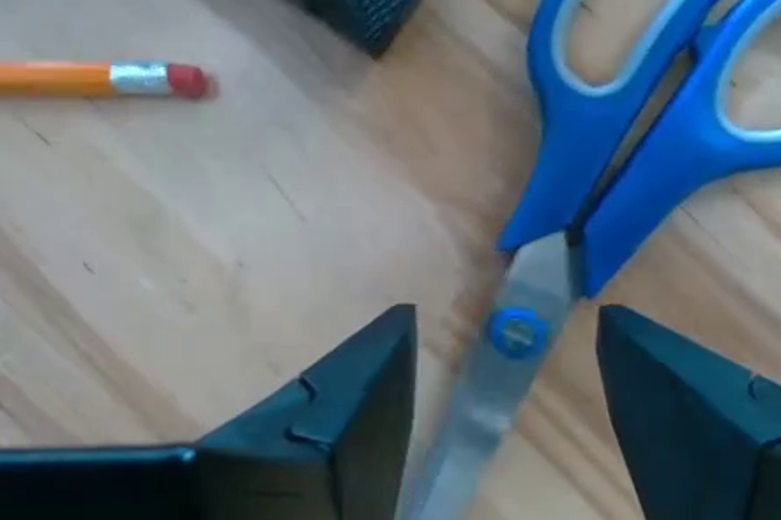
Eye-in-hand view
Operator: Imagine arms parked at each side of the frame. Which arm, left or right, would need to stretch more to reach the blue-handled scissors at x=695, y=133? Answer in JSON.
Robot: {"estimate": "left"}
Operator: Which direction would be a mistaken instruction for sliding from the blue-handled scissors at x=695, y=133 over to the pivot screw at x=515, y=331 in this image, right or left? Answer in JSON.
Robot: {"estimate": "right"}
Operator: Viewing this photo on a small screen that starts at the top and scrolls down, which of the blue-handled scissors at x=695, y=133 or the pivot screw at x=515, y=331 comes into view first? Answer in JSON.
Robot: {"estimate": "the blue-handled scissors"}
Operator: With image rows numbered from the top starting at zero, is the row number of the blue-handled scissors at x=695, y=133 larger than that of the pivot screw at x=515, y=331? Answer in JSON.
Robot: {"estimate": "no"}
